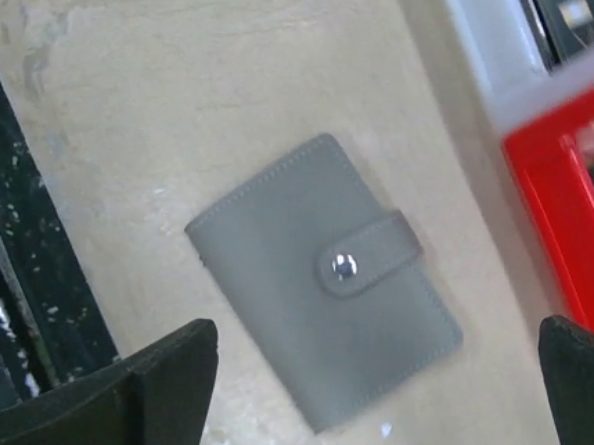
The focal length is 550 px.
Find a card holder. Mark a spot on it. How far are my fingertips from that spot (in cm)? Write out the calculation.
Where the fingertips would meet: pixel (376, 325), depth ≈ 15.0 cm
Card holder: pixel (317, 268), depth ≈ 23.8 cm
Forward = object depth - fingertip depth = 23.8 - 15.0 = 8.8 cm
Right of the fingertips ≈ -2.6 cm
Down from the fingertips ≈ -1.6 cm
Straight-line distance = √(forward² + right² + down²) = √(8.8² + (-2.6)² + (-1.6)²) = 9.3 cm
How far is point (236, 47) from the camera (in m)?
0.244
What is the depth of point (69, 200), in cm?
24.6
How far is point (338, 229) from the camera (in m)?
0.239
